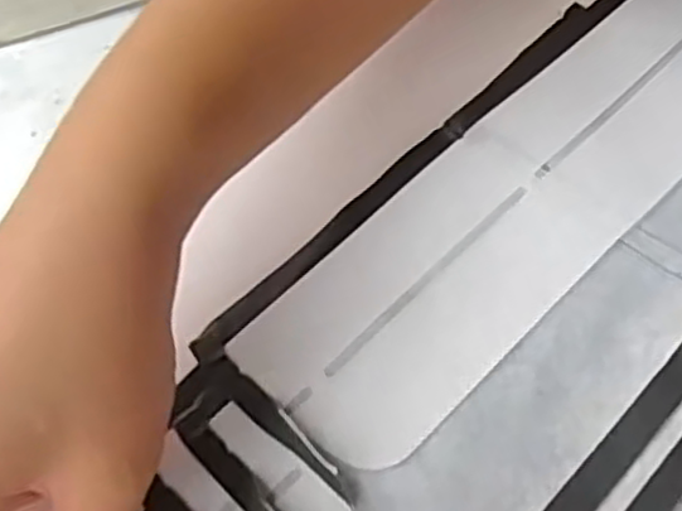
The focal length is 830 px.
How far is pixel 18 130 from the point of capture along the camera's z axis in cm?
34.3

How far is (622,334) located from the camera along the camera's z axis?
9.25 inches

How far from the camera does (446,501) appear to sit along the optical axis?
22.3 centimetres

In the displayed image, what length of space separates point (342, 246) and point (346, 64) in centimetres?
6.0

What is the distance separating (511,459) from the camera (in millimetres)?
225

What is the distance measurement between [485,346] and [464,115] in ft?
0.309

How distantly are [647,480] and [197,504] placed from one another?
0.125 meters

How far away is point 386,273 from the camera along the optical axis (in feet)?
0.877

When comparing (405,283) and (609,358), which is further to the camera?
(405,283)

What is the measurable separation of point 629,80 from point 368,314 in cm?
13.2

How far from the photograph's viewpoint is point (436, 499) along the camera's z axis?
0.224 metres

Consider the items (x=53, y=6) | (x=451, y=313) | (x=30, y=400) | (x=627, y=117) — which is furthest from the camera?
(x=53, y=6)

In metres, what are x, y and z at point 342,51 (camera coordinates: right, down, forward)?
(0.001, -0.066, 0.267)

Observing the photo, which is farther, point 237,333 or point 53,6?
point 53,6

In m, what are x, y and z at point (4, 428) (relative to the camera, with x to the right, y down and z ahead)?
(-0.069, 0.036, 0.188)

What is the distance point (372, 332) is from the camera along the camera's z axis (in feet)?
0.841

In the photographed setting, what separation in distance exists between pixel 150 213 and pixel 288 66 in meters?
0.066

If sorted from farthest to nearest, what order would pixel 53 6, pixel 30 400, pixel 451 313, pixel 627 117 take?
pixel 53 6
pixel 627 117
pixel 451 313
pixel 30 400

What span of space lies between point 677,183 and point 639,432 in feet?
0.292

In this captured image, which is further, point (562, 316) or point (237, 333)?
point (237, 333)

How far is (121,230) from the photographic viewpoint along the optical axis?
0.204 metres

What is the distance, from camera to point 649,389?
0.737ft

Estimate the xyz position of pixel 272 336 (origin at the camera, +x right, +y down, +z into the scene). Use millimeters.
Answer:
(-20, 25, 264)
